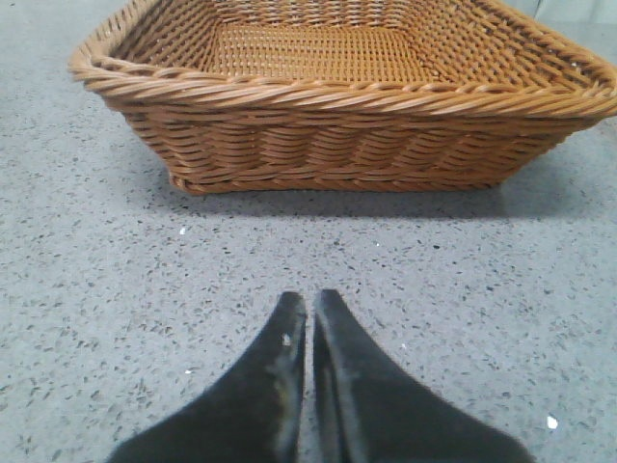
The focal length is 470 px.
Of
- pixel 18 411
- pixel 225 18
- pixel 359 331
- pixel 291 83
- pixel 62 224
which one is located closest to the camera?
pixel 359 331

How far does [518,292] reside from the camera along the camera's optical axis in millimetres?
193

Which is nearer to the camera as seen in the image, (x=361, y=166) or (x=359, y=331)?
(x=359, y=331)

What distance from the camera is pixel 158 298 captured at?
181mm

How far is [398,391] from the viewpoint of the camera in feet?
0.22

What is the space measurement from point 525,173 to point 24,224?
0.26 m

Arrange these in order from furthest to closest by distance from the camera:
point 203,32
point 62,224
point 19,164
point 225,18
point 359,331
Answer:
point 225,18 → point 203,32 → point 19,164 → point 62,224 → point 359,331

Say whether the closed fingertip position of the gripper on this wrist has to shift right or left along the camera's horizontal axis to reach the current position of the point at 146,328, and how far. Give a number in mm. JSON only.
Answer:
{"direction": "left", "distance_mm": 57}

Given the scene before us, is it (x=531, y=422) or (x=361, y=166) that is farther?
(x=361, y=166)

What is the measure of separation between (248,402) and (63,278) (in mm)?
152

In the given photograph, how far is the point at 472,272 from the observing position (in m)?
0.20

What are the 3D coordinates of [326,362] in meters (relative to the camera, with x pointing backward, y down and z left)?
(-0.082, 0.026, -0.003)

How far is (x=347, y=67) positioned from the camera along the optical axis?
369 mm

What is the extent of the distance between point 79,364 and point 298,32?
36.2 centimetres

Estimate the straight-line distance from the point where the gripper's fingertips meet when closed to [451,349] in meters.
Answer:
0.07

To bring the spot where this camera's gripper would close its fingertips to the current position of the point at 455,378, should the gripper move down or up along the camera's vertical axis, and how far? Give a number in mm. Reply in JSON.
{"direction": "down", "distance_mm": 22}

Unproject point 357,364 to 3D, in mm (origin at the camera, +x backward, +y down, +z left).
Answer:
(-76, 24, -8)

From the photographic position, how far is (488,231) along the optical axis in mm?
226

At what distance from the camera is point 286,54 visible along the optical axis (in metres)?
0.39

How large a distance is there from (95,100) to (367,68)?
19.7cm

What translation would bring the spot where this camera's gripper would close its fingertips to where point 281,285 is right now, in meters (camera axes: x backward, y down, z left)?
(-0.073, -0.004, 0.011)

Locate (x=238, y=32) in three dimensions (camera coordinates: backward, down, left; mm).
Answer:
(-428, -161, 63)

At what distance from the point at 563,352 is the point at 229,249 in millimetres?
134

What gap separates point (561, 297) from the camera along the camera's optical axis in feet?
0.63

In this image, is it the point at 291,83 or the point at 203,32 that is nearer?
the point at 291,83

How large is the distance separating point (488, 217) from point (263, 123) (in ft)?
0.40

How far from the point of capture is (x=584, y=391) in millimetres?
158
